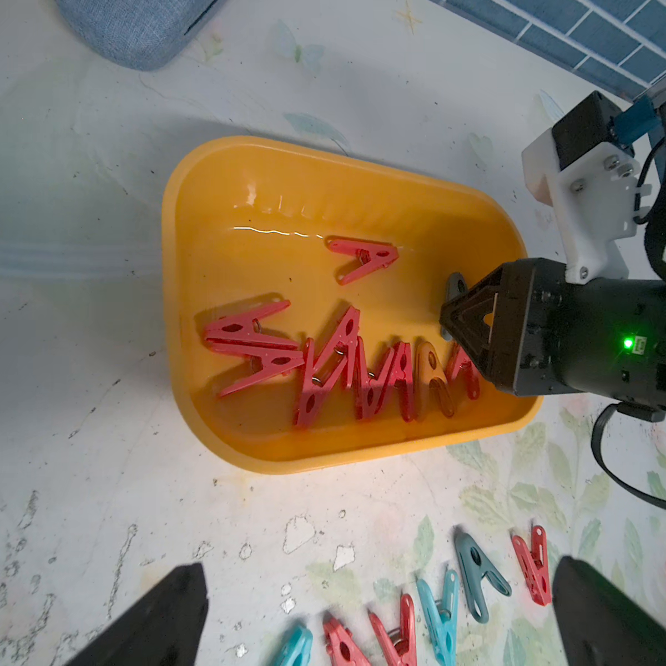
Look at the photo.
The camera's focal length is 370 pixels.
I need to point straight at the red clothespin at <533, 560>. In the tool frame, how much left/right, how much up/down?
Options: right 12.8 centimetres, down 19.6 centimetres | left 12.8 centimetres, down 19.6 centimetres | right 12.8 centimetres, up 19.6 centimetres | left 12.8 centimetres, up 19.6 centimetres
right 12.8 centimetres, down 19.6 centimetres

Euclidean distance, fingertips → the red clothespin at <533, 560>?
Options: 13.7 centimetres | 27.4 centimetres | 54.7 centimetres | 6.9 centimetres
27.4 centimetres

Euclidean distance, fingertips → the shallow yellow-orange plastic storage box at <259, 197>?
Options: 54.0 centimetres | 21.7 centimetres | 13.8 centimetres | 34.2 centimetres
21.7 centimetres

